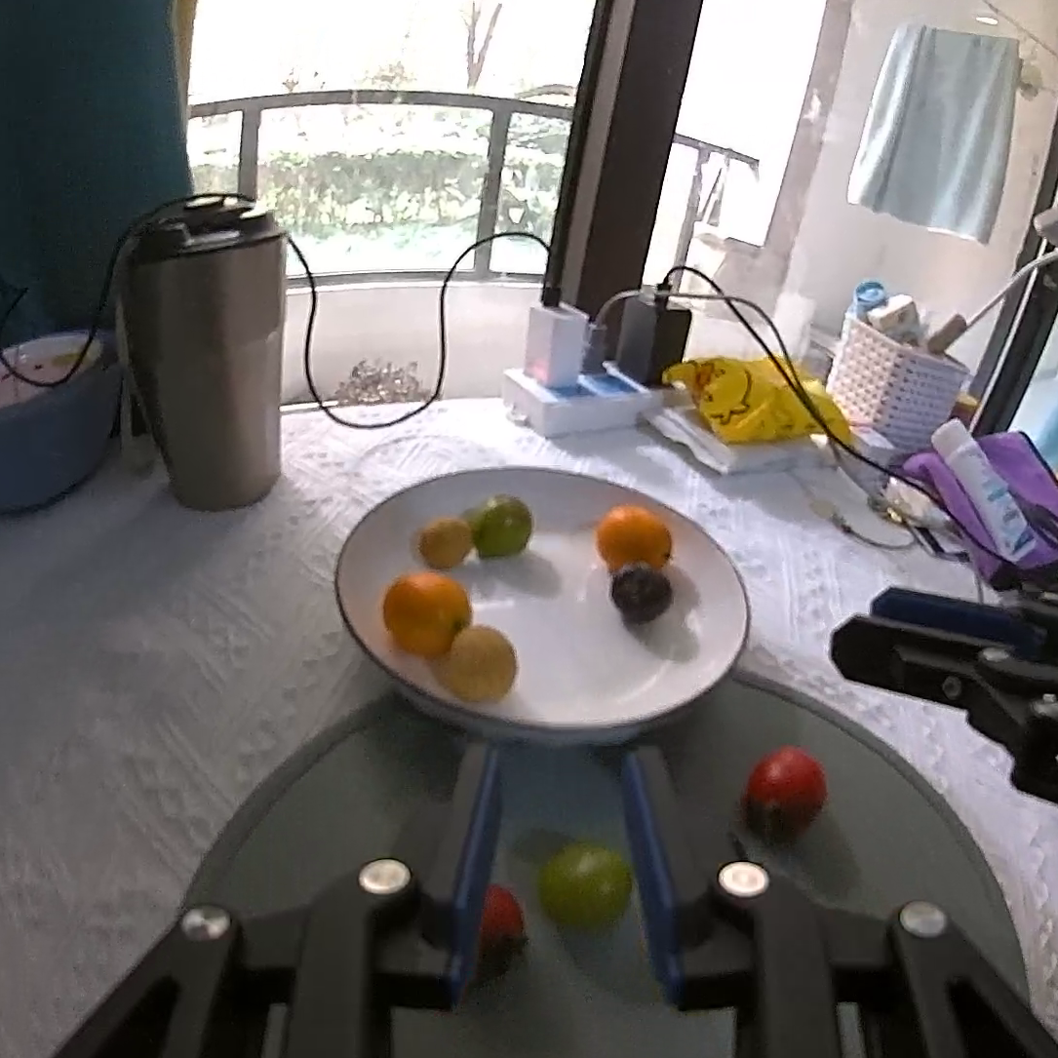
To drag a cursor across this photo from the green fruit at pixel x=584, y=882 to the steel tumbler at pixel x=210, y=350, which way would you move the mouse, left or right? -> left
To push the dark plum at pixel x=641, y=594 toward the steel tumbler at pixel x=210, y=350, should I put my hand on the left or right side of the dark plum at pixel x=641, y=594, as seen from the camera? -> right
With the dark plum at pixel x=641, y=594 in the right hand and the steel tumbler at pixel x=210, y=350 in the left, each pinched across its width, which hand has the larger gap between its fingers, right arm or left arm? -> left arm
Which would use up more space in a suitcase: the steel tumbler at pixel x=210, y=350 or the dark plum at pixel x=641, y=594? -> the steel tumbler
